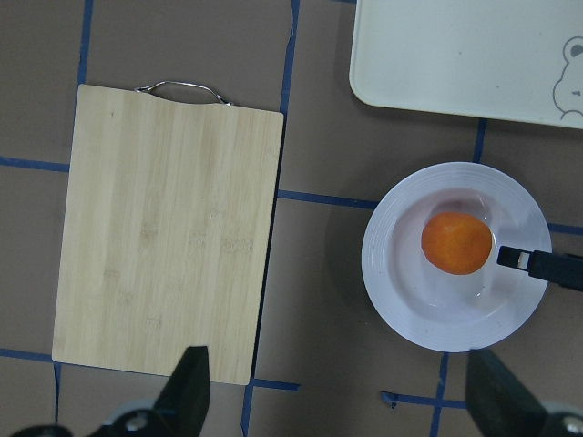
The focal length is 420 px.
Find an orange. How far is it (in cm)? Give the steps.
Pixel: (456, 240)
Opposite edges: (456, 212), (456, 274)
Size in pixels = 274 - 212 = 62 px
Physical size ≈ 6.8 cm
Distance from the camera = focal length * physical size / size in pixels = 420 * 6.8 / 62 = 46.1 cm
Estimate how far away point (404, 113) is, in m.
0.513
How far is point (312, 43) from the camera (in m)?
0.505
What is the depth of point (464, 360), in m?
0.539
